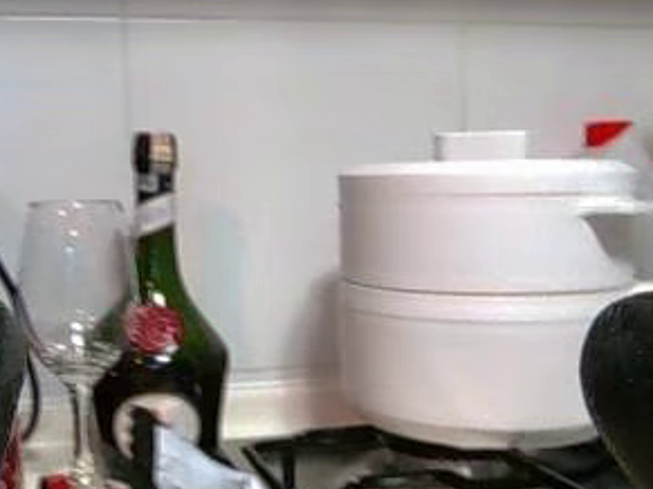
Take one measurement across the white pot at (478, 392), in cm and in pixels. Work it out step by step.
True span ≈ 8.9 cm
Endpoints: (477, 447), (481, 297)
Apparent span = √((481 - 477)² + (447 - 297)²) = 150 px
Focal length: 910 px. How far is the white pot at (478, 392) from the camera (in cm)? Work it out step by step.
Distance from the camera = focal length × true span / apparent span = 910 × 8.9 / 150 = 54.0 cm
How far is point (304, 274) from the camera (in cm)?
73.8
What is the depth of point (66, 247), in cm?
58.9
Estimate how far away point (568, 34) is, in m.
0.79
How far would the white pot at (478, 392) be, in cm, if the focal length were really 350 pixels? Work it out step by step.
Distance from the camera = focal length × true span / apparent span = 350 × 8.9 / 150 = 20.8 cm
